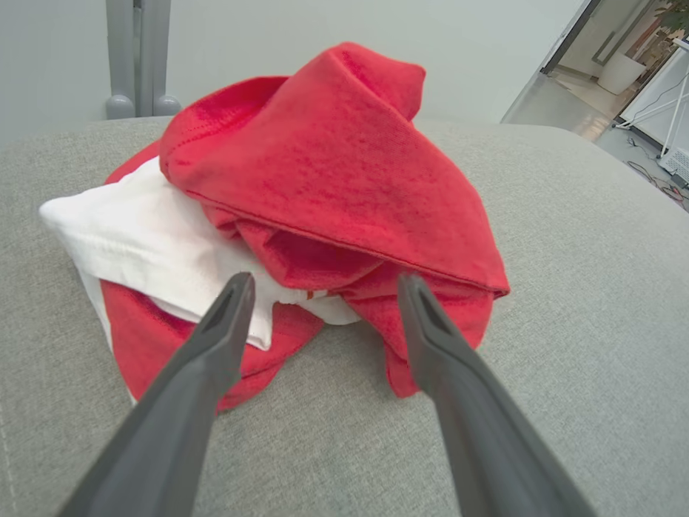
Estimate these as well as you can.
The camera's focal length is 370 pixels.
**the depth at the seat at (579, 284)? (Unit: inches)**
Looks like 14.1 in.

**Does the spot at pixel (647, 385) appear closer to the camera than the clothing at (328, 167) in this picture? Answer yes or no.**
No.

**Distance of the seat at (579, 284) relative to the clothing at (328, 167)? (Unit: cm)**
Somewhere around 32.2 cm.

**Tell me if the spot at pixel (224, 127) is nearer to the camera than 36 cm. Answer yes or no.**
Yes.

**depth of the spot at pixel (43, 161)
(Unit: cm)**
It's about 24.1 cm away.

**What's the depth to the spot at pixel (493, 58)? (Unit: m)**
0.890 m, roughly.

